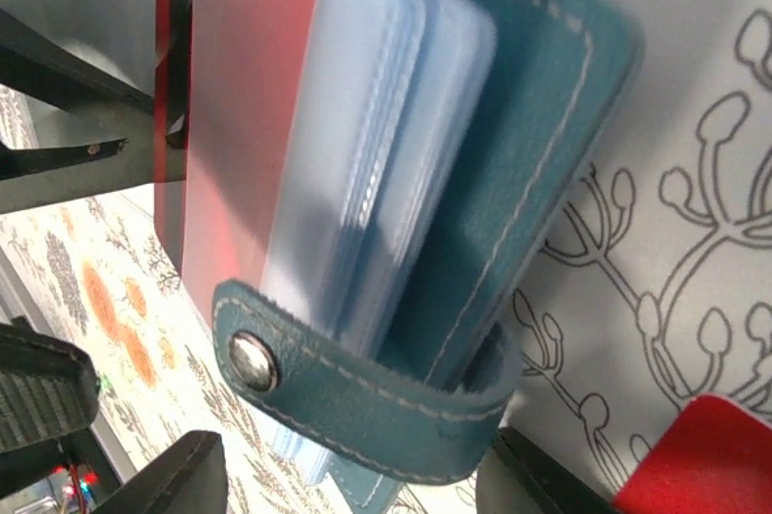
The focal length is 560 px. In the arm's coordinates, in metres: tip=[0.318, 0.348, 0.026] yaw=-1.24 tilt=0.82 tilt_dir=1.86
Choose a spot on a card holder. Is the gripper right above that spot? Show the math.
Card holder: pixel (400, 407)
Going straight down, the gripper lands at: (429, 411)
Gap right in the image: about 0.019 m (measured in the arm's xy plane; from this camera angle, the point appears left of the landing spot)
Gap up in the image: about 0.026 m
Image right, in the arm's axes = (cos(yaw), sin(yaw)) = (cos(-1.24), sin(-1.24)) = (0.325, -0.946)
Image up, in the arm's axes = (-sin(yaw), cos(yaw)) = (0.946, 0.325)
Move = gap right * image right + gap up * image up = 0.019 * (0.325, -0.946) + 0.026 * (0.946, 0.325) = (0.031, -0.010) m
Target = tip + move = (0.318, 0.348) + (0.031, -0.010) = (0.349, 0.338) m
Length of the move = sqrt(0.031^2 + (-0.010)^2) = 0.033 m
Lined up (within 0.02 m)? 0.033 >= 0.02, so no
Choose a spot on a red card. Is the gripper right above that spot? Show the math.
Red card: pixel (730, 495)
Going straight down, the gripper lands at: (429, 411)
Gap right in the image: about 0.048 m
Gap up in the image: about 0.015 m (measured in the arm's xy plane; from this camera angle, the point appears below the landing spot)
Image right, in the arm's axes = (cos(yaw), sin(yaw)) = (cos(-1.24), sin(-1.24)) = (0.325, -0.946)
Image up, in the arm's axes = (-sin(yaw), cos(yaw)) = (0.946, 0.325)
Move = gap right * image right + gap up * image up = 0.048 * (0.325, -0.946) + 0.015 * (0.946, 0.325) = (0.030, -0.041) m
Target = tip + move = (0.318, 0.348) + (0.030, -0.041) = (0.348, 0.307) m
Length of the move = sqrt(0.030^2 + (-0.041)^2) = 0.051 m
Lined up (within 0.02 m)? 0.051 >= 0.02, so no
